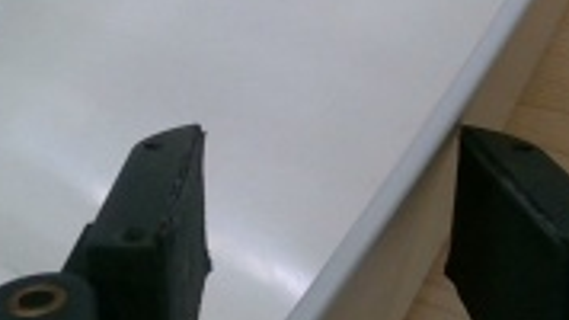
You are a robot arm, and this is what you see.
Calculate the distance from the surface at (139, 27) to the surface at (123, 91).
2.6 cm
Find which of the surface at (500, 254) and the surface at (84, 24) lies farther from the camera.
The surface at (84, 24)
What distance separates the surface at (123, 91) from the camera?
21.9 cm
